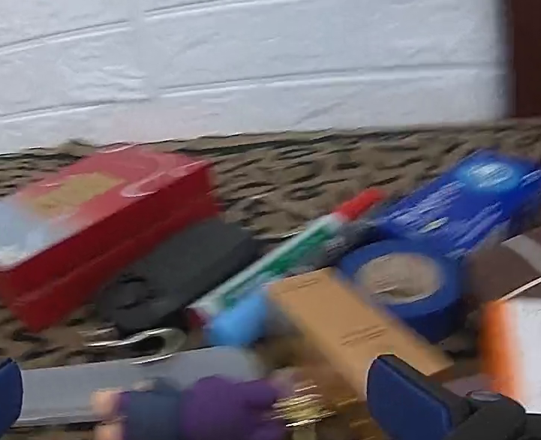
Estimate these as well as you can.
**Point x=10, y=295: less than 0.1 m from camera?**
no

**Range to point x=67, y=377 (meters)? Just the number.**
0.196

